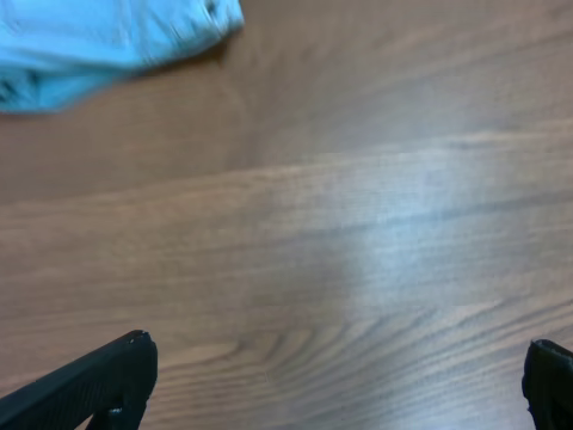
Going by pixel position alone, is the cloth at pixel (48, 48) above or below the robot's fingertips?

The cloth at pixel (48, 48) appears above the robot's fingertips in the image.

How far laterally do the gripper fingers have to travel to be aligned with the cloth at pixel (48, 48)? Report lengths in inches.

That's 11.0 inches to the left.

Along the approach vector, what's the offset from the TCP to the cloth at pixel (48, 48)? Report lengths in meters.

Around 0.324 meters to go.

